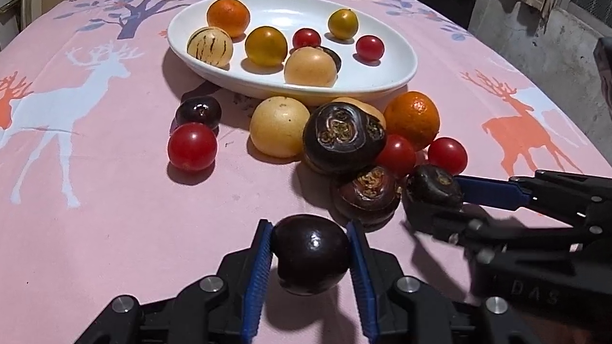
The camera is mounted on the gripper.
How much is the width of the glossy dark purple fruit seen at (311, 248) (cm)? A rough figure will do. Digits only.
3
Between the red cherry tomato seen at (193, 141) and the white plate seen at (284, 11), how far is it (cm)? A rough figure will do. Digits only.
28
